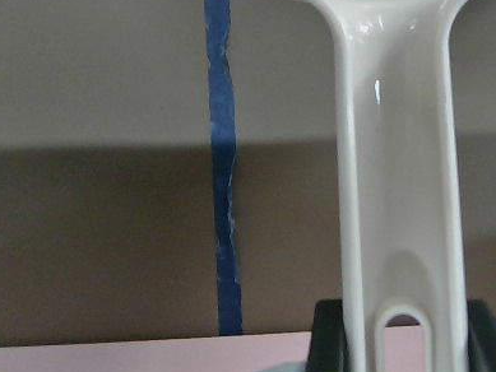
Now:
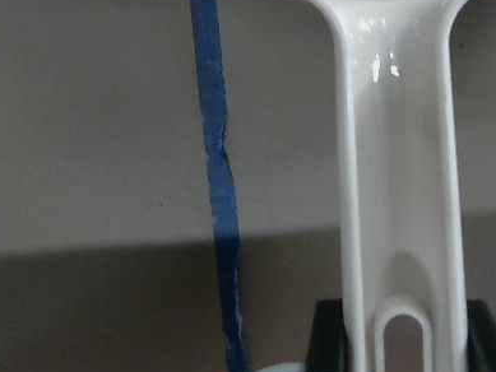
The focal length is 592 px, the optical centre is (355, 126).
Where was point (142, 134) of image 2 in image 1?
[146, 38]
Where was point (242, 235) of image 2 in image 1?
[239, 142]
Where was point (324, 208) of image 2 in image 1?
[319, 120]
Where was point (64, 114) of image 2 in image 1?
[70, 13]
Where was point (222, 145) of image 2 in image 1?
[224, 53]
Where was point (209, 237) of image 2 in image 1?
[207, 143]
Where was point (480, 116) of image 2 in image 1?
[472, 42]
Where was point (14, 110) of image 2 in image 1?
[21, 6]
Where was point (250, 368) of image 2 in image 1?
[239, 270]
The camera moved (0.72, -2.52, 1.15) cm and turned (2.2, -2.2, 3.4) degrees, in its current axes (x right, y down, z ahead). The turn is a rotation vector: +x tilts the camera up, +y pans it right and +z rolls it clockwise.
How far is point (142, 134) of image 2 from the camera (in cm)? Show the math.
In image 1: (146, 38)
Lens distortion: small
With the camera's turn undone = (146, 38) rotated by (-2.2, 2.2, -3.4) degrees = (168, 74)
Disparity in y = 74 - 134 = -60 px
Pixels from centre = 74 - 126 = -52 px
Depth = (focal length * move down - pixels from centre * move ahead) / disparity = (592 * (-2.52) - (-52) * 1.15) / (-60) = (-1491.84 - (-59.8)) / (-60) = -1432.04 / (-60) = 23.9 cm
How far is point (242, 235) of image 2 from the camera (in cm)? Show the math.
In image 1: (239, 142)
Lens distortion: small
With the camera's turn undone = (239, 142) rotated by (-2.2, 2.2, -3.4) degrees = (264, 171)
Disparity in y = 171 - 235 = -64 px
Pixels from centre = 171 - 126 = 45 px
Depth = (focal length * move down - pixels from centre * move ahead) / disparity = (592 * (-2.52) - 45 * 1.15) / (-64) = (-1491.84 - 51.75) / (-64) = -1543.59 / (-64) = 24.1 cm
